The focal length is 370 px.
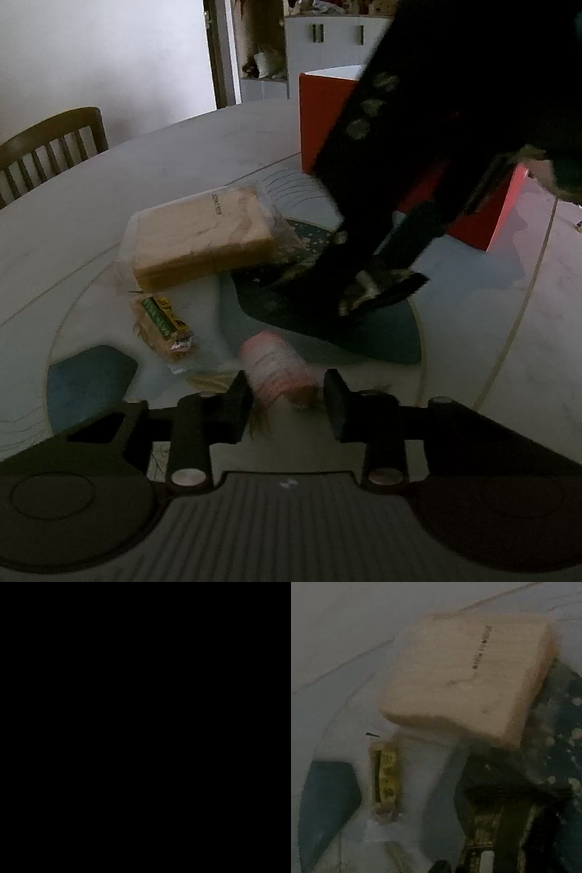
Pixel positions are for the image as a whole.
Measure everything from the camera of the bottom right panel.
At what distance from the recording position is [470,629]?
234 mm

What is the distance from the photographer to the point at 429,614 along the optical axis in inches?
12.01

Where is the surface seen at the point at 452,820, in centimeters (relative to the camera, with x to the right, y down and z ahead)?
(0.9, 5.5, 21.8)

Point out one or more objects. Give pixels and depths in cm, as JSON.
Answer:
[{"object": "dark foil snack packet", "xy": [507, 836], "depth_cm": 13.6}]

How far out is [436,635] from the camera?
24.8cm

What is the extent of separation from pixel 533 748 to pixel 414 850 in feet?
0.318

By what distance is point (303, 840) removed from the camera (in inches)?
11.05

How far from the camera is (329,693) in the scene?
33.2 centimetres

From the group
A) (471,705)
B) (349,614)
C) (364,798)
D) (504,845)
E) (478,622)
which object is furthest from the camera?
(349,614)

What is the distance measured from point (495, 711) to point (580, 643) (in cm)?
8.0

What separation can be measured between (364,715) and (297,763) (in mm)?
81

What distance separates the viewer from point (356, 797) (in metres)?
0.266

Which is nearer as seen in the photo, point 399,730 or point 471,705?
point 471,705

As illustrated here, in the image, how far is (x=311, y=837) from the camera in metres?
0.277

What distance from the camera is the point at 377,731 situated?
0.280 meters

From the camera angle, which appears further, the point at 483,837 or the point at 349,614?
the point at 349,614

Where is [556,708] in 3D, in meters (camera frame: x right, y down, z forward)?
(0.069, -0.012, 0.213)

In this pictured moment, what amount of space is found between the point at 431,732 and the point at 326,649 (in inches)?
7.01
